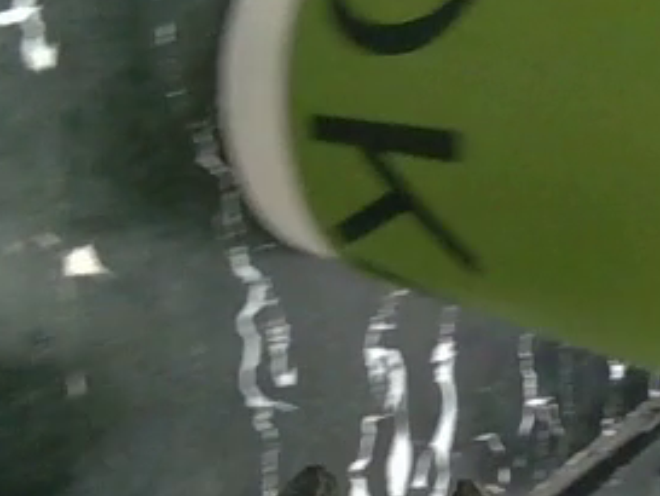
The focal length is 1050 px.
For the point at [617, 1] versus the point at [339, 286], the deeper object is the point at [339, 286].
Looking at the point at [366, 315] and the point at [620, 30], what sits nearer the lens is the point at [620, 30].
The photo places the point at [586, 160] at a depth of 11.9 cm.
From the viewpoint of this photo, the point at [163, 252] is 16.3 cm away.
The distance from the camera to the point at [182, 419] is 17.1 cm.
